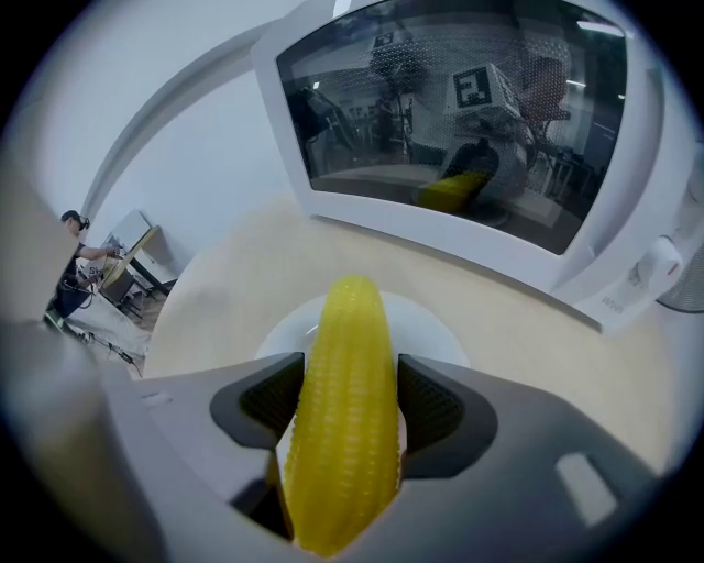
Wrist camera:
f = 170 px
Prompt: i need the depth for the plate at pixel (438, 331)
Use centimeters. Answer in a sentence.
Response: Along the camera's viewing axis, the plate at pixel (438, 331) is 10.6 cm out.

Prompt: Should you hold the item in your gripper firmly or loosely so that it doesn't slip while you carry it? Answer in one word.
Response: Firmly

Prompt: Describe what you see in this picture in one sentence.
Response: My gripper is holding a yellow ear of corn above a white plate on a light-coloured table, with a white microwave in front and a person working in the background on the left.

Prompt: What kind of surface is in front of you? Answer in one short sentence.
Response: It is a light wood-coloured tabletop with a curved edge.

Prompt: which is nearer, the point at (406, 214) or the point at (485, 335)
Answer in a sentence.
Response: Of the two, the point at (406, 214) and the point at (485, 335), the one nearest the camera is the point at (485, 335).

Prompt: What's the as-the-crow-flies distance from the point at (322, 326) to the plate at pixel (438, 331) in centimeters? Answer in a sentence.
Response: From the point at (322, 326) to the plate at pixel (438, 331) it is 8.0 cm.

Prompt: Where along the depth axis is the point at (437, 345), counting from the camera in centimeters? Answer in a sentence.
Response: Relative to the camera, the point at (437, 345) sits at a depth of 9.9 cm.

